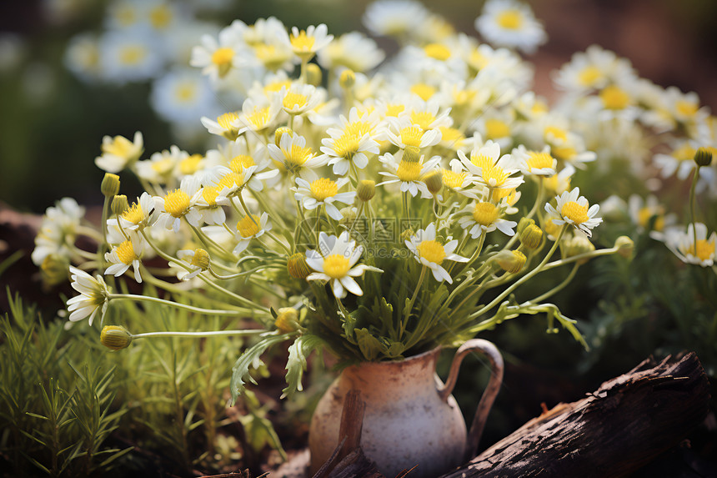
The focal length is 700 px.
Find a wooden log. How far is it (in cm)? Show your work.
Position in the image: (604, 425)
Endpoints: (444, 475), (707, 388)
Apparent span = √((707 − 444)² + (475 − 388)²) = 277 px
Real span ≈ 14.4 cm
Distance = focal length × real span ÷ apparent span = 700 × 14.4 ÷ 277 = 36.4 cm
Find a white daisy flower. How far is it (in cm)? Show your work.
Position in the image: (338, 264)
Endpoints: (318, 234), (361, 294)
Apparent span = √((361 − 318)² + (294 − 234)²) = 74 px
Real span ≈ 3.3 cm
Distance = focal length × real span ÷ apparent span = 700 × 3.3 ÷ 74 = 31.2 cm
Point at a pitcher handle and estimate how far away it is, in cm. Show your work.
Position in the image: (486, 394)
Endpoints: (472, 457), (479, 339)
Apparent span = √((479 − 472)² + (457 − 339)²) = 118 px
Real span ≈ 6.5 cm
Distance = focal length × real span ÷ apparent span = 700 × 6.5 ÷ 118 = 38.6 cm
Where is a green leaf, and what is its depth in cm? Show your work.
Position in the image: (298, 362)
Endpoints: (284, 397), (308, 335)
Apparent span = √((308 − 284)² + (397 − 335)²) = 66 px
Real span ≈ 3.0 cm
Distance = focal length × real span ÷ apparent span = 700 × 3.0 ÷ 66 = 31.8 cm
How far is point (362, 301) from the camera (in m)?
0.35
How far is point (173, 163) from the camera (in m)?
0.39
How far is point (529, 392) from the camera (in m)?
0.50
